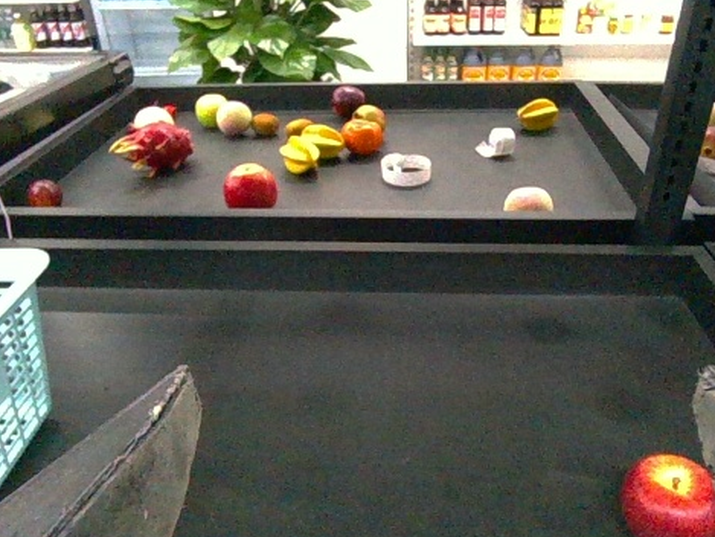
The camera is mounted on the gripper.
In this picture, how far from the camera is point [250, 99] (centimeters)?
roughly 157.8 cm
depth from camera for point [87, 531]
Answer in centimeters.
roughly 7.1 cm
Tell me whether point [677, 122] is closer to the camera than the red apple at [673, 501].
no
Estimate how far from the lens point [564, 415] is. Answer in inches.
roughly 25.7 in
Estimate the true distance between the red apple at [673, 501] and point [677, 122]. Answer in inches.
roughly 18.6 in
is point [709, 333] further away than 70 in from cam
no
